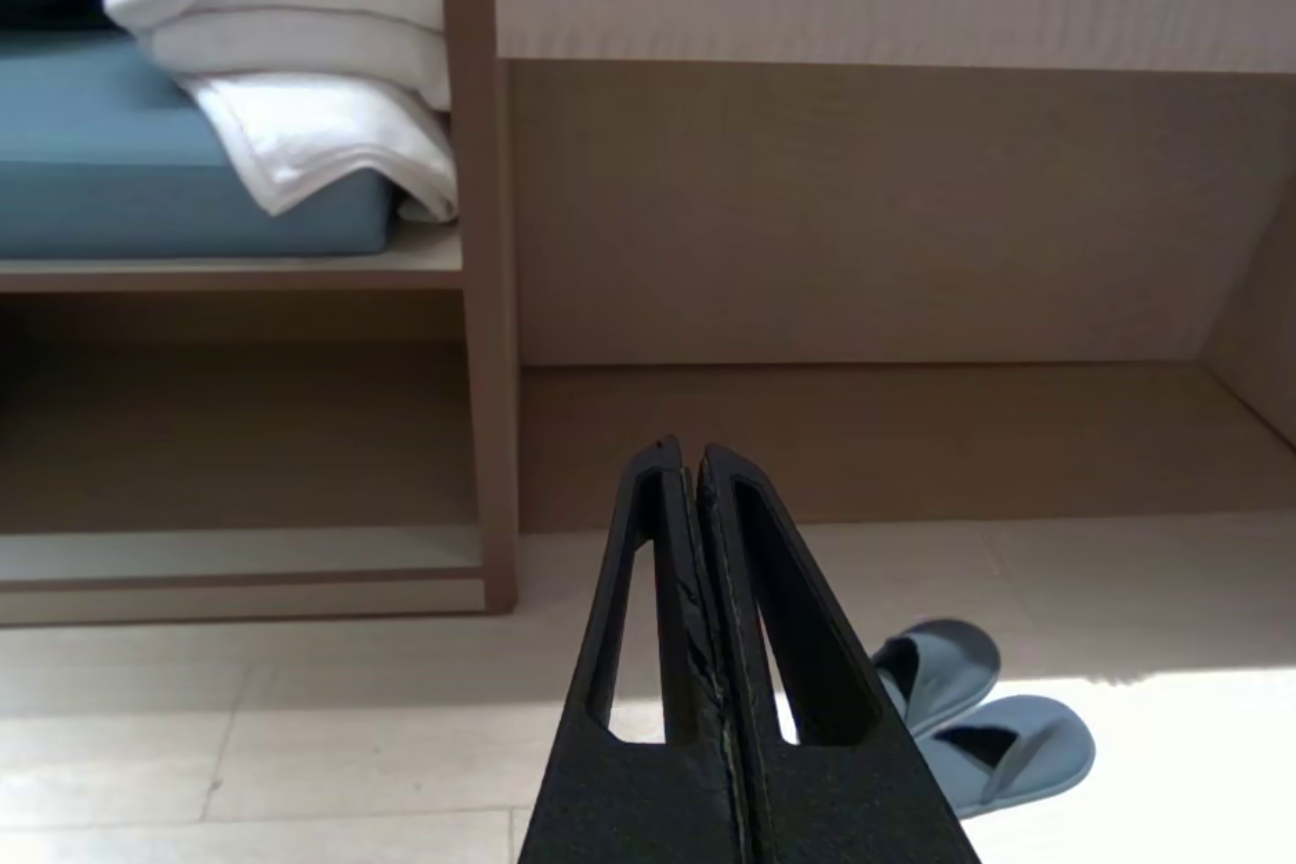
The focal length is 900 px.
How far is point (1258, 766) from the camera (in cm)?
91.6
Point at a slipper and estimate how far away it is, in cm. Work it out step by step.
Location: (1014, 751)
Edge pixels: (986, 706), (1034, 799)
Apparent span = √((1034 - 986)² + (799 - 706)²) = 105 px
Actual span ≈ 10.0 cm
Depth = focal length · actual span / apparent span = 900 · 10.0 / 105 = 85.7 cm
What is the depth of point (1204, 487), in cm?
125.0
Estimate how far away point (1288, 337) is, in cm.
133.3
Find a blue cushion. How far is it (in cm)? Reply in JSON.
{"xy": [2, 143], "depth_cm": 71.5}
